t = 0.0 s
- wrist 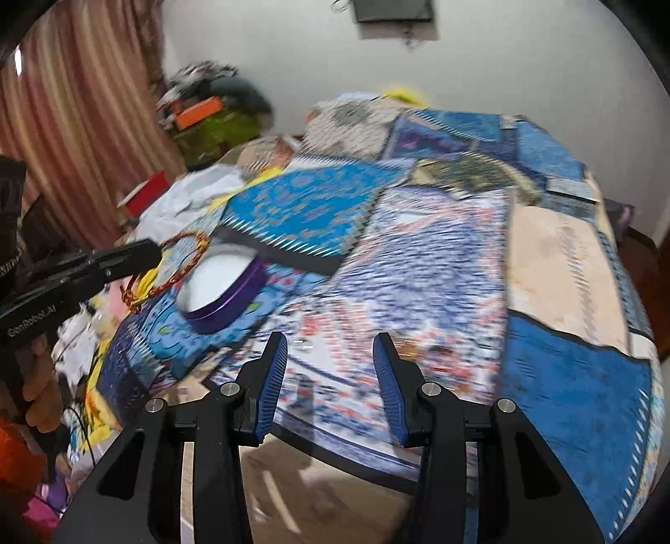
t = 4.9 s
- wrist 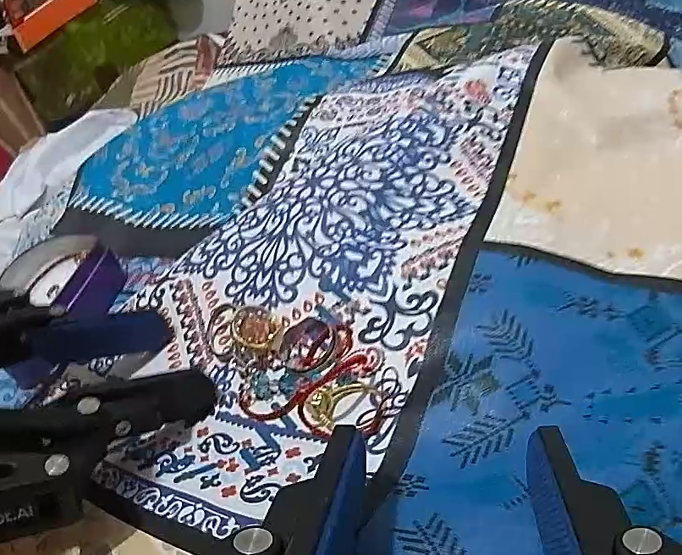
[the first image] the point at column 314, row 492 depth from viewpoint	3.6 inches
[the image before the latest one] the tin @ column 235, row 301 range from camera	9.3 inches
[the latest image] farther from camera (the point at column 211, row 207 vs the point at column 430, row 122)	the point at column 211, row 207
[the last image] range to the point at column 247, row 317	8.0 inches
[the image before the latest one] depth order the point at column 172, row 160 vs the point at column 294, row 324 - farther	the point at column 172, row 160
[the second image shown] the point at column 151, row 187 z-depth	15.2 inches
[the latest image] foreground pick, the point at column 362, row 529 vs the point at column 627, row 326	the point at column 362, row 529
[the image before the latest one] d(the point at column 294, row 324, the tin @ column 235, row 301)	3.3 inches
